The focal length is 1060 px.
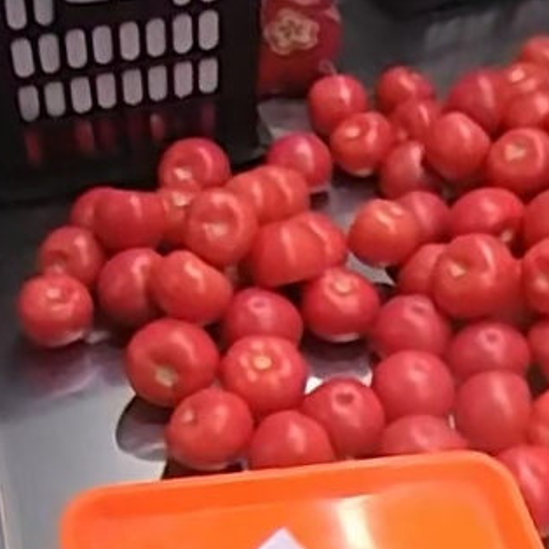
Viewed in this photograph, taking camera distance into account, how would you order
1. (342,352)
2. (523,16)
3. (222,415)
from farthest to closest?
1. (523,16)
2. (342,352)
3. (222,415)

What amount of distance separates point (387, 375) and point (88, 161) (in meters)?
0.37

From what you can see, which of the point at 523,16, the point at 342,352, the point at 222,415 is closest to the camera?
the point at 222,415

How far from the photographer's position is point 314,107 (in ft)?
3.87

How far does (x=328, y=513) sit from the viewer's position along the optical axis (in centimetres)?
69.1

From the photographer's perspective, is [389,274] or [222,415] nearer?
[222,415]

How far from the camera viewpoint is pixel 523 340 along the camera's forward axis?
0.91 metres

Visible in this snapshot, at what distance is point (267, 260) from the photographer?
0.92 m

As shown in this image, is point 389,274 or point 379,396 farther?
point 389,274

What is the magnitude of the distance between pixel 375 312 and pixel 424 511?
0.945 ft

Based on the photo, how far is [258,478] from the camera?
0.69m

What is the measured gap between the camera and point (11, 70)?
0.97 meters

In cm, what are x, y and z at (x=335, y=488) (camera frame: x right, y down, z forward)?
(4.0, 14.1, 69.3)

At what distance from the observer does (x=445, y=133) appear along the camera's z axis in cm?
105.0

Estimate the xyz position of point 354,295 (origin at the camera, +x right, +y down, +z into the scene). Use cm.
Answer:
(7.0, 1.9, 95.0)

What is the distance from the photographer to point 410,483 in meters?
0.69

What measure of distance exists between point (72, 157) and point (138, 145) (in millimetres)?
108

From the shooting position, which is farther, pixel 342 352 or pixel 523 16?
pixel 523 16

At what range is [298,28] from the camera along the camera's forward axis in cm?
121.3

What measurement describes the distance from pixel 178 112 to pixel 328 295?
286 mm

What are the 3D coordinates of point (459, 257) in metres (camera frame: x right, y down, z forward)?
(0.152, -0.013, 0.901)

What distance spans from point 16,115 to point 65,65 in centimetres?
7.2

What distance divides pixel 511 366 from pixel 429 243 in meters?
0.15
